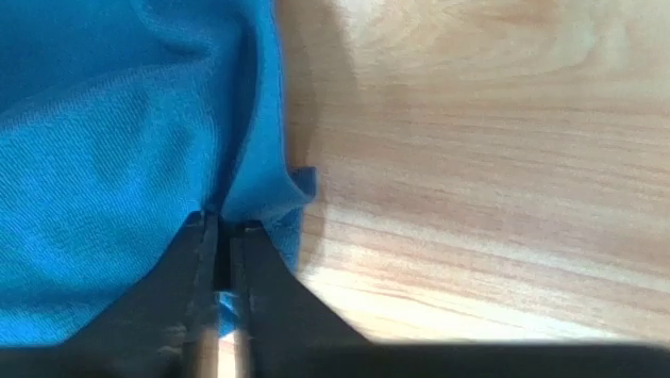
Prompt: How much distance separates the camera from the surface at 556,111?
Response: ~13.1 cm.

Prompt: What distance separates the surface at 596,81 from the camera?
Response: ~12.6 cm.

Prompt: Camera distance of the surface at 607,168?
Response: ~13.5 cm.

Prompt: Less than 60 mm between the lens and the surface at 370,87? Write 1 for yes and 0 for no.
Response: 0

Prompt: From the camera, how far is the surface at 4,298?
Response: ~14.7 cm.

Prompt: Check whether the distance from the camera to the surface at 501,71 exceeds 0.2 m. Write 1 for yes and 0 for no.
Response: 0

